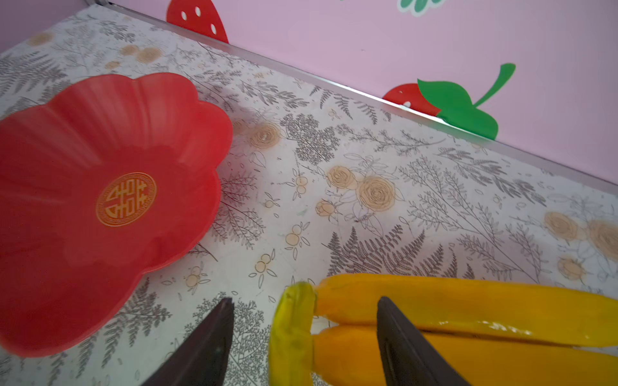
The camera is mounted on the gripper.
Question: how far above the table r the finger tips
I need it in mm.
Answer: The drop is 97mm.

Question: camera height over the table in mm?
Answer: It's 204mm up.

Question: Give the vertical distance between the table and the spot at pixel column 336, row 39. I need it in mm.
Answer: It's 40mm up.

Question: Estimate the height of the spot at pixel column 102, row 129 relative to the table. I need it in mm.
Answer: It's 20mm up.

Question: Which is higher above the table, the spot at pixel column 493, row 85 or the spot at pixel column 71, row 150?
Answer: The spot at pixel column 493, row 85 is higher.

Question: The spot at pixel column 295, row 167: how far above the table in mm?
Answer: Its height is 0mm.

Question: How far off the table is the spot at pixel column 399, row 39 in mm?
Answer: Its height is 59mm.

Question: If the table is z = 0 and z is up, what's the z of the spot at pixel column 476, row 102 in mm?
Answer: Its height is 20mm.

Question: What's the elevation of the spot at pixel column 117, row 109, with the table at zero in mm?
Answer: It's 31mm up.

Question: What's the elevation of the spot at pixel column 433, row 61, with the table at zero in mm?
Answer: Its height is 48mm.

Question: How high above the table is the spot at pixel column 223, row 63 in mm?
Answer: Its height is 0mm.

